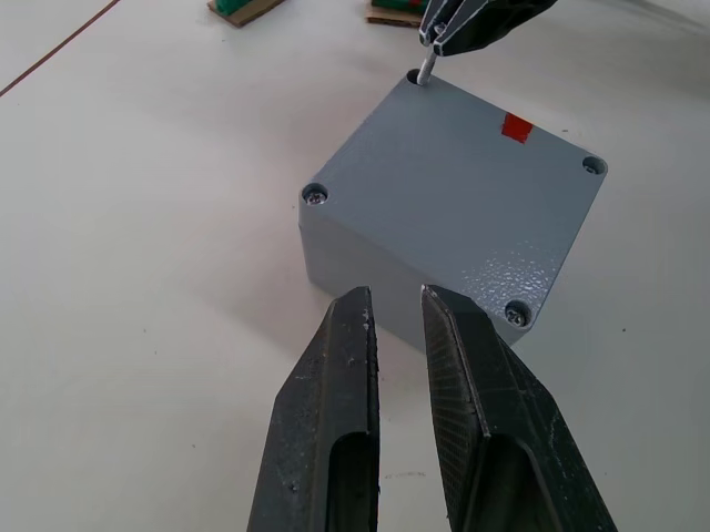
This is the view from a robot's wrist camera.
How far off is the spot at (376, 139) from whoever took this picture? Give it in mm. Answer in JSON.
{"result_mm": 140}
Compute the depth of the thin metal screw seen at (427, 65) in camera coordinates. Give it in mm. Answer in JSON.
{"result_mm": 149}
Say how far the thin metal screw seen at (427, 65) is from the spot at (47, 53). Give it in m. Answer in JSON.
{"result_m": 0.211}
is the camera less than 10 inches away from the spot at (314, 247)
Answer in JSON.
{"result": true}
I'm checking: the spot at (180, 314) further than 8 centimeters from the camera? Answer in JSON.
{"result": true}
